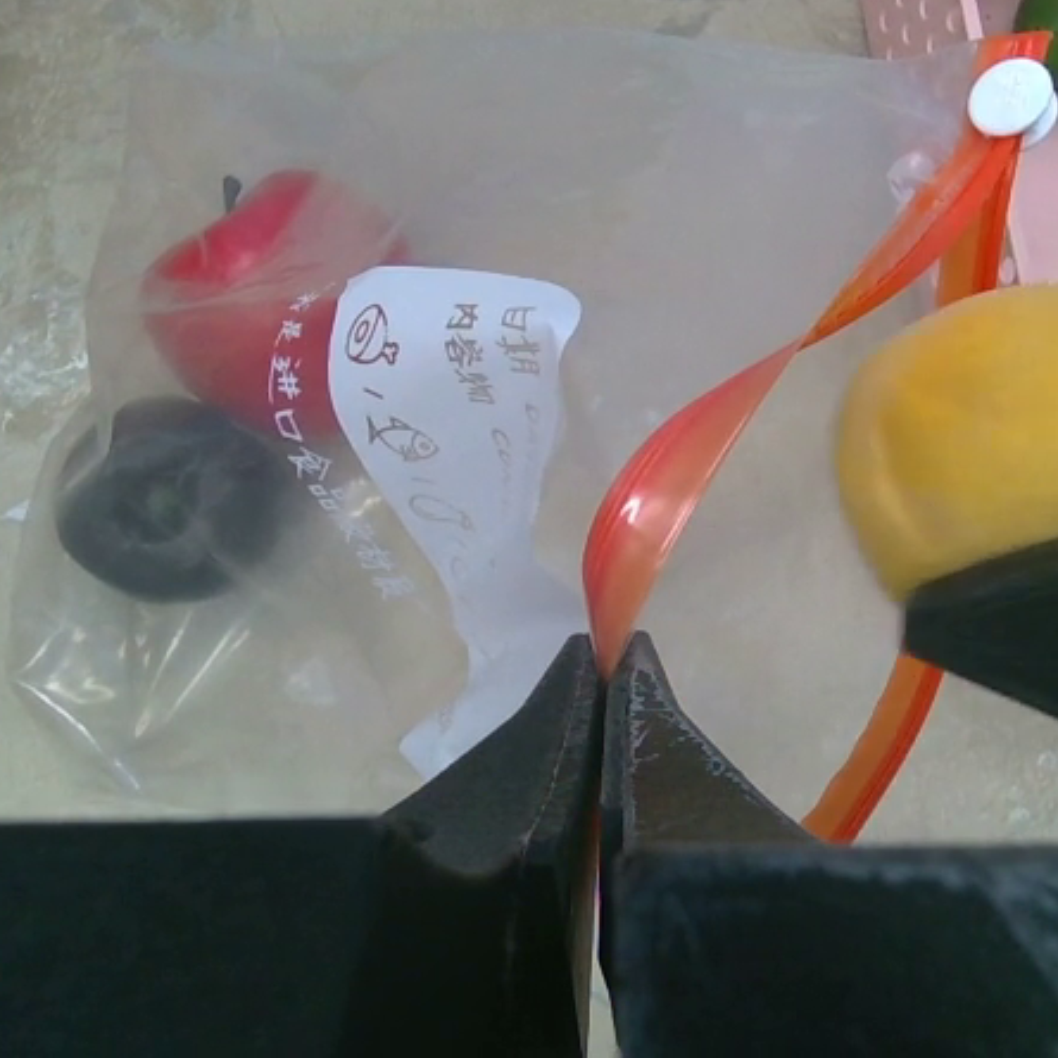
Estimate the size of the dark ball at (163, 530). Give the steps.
Real size ≈ 5.7 cm
Endpoints: (123, 590), (237, 423)
Size in the image = √((237 − 123)² + (590 − 423)²) = 202 px
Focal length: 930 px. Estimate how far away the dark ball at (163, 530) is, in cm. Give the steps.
Depth = focal length × real size ÷ size in the image = 930 × 5.7 ÷ 202 = 26.2 cm
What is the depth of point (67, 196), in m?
0.311
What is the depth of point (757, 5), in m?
0.372
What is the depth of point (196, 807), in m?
0.300
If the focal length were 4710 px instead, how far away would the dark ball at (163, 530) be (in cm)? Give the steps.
Depth = focal length × real size ÷ size in the image = 4710 × 5.7 ÷ 202 = 132.9 cm
